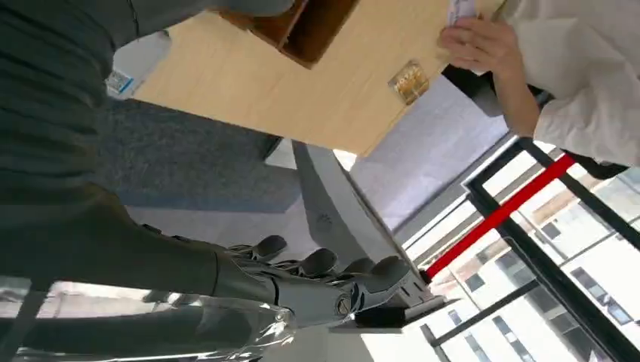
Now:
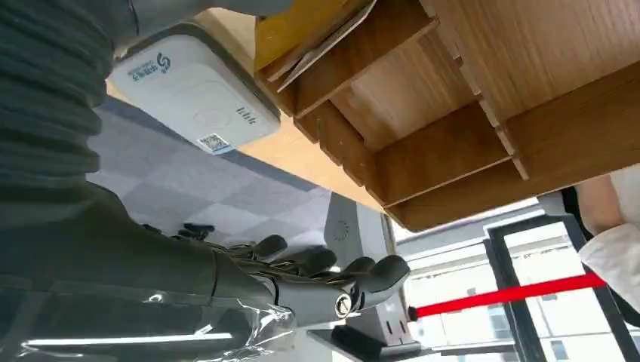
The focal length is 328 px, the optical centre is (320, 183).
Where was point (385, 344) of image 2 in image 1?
[407, 306]
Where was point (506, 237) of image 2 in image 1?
[485, 184]
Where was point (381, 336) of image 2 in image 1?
[401, 302]
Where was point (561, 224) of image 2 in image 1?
[525, 153]
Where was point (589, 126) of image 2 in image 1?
out of view
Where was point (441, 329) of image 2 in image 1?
[468, 297]
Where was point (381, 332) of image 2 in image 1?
[399, 298]
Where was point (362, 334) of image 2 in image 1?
[383, 309]
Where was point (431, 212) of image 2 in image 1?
[321, 38]
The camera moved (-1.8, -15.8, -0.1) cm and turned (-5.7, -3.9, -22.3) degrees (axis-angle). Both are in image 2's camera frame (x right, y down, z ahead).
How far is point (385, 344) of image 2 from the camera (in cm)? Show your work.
In image 1: (407, 306)
Lens distortion: small
Corrected for the turn = (407, 306) rotated by (5.7, 3.9, 22.3) degrees = (381, 299)
Disparity in y = 299 - 344 = -45 px
Pixels from centre = 299 - 183 = 116 px
Depth = (focal length · move down - pixels from centre · move ahead) / disparity = (328 · (-15.8) - 116 · (-0.1)) / (-45) = (-5182.4 - (-11.6)) / (-45) = -5170.8 / (-45) = 114.9 cm
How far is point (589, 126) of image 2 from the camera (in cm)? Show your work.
In image 1: out of view, so can't triangulate
Depth ≈ 20.4 cm
